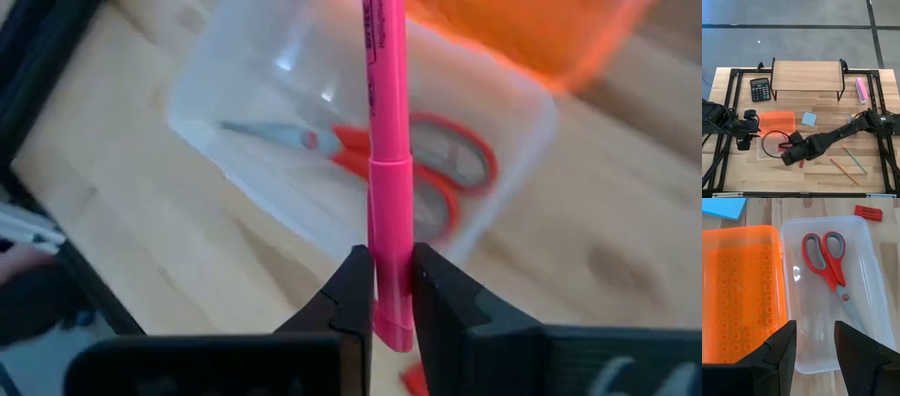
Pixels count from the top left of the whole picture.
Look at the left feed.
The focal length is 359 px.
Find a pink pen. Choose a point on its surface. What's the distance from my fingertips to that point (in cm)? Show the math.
Where the fingertips would meet: at (393, 260), depth ~ 10.9 cm
Pink pen: at (386, 99), depth ~ 8.8 cm
Forward = object depth - fingertip depth = 8.8 - 10.9 = -2.1 cm
Right of the fingertips ~ -0.4 cm
Down from the fingertips ~ -4.3 cm
Distance = sqrt(forward**2 + right**2 + down**2) = sqrt((-2.1)**2 + (-0.4)**2 + (-4.3)**2) = 4.8 cm
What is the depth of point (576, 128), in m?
0.196
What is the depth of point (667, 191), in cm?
18.1
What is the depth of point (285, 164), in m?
0.249
